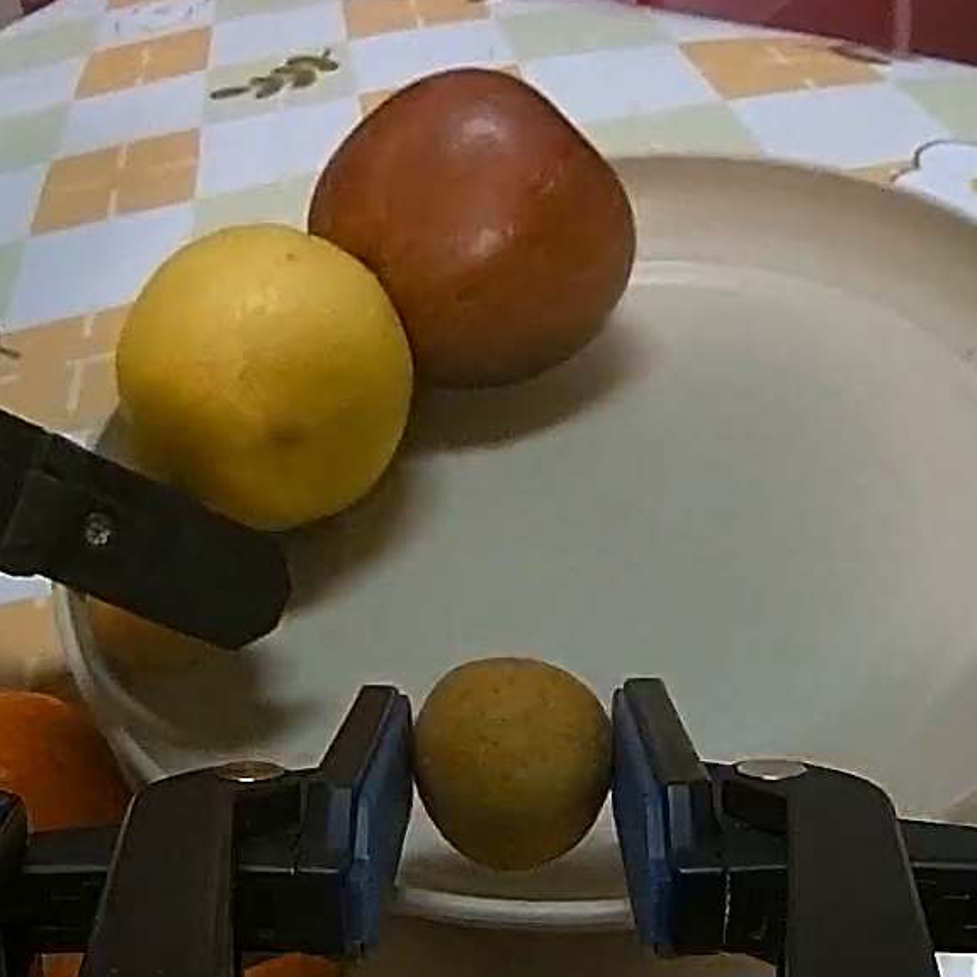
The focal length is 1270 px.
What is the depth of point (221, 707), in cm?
20.8
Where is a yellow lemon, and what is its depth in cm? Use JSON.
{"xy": [262, 354], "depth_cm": 21.5}
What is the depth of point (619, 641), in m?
0.211
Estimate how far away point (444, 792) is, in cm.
13.2
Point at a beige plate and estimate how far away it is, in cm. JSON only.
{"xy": [847, 485], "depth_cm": 22.9}
